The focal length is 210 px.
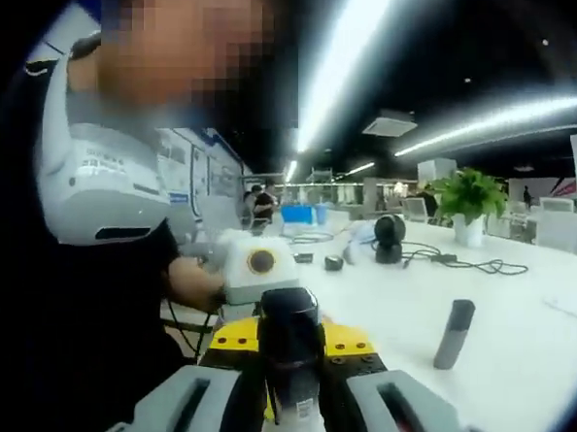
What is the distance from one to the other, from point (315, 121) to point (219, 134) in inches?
74.79

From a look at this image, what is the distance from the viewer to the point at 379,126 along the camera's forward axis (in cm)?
344.1

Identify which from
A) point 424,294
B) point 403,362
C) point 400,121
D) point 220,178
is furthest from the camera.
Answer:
point 220,178

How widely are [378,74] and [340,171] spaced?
3.292m

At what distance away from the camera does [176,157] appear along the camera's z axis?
2.184 metres

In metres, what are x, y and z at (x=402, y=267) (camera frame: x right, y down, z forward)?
(0.306, 0.137, 0.479)

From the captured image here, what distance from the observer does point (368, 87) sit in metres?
2.472

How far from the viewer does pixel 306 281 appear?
1.450 ft

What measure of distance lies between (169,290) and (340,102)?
3.599 m

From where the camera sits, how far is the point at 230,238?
21.5 cm

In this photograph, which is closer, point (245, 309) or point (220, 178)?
point (245, 309)

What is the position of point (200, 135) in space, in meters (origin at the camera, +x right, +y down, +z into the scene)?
(-1.391, -1.270, 2.849)

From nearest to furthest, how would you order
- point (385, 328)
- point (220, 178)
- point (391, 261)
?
point (385, 328), point (391, 261), point (220, 178)

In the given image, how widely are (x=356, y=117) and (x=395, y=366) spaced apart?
4123 mm

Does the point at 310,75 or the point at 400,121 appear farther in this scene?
the point at 400,121

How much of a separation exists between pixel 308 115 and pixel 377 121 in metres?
1.279

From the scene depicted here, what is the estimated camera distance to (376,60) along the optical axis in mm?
1815

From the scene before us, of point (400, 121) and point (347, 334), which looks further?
point (400, 121)

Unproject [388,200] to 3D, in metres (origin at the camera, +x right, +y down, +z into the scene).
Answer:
(2.533, -0.414, 4.811)

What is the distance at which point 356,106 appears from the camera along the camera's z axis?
3.084m

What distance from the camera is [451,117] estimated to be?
2545mm

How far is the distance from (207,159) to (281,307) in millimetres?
3505

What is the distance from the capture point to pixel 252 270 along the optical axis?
19.6 cm
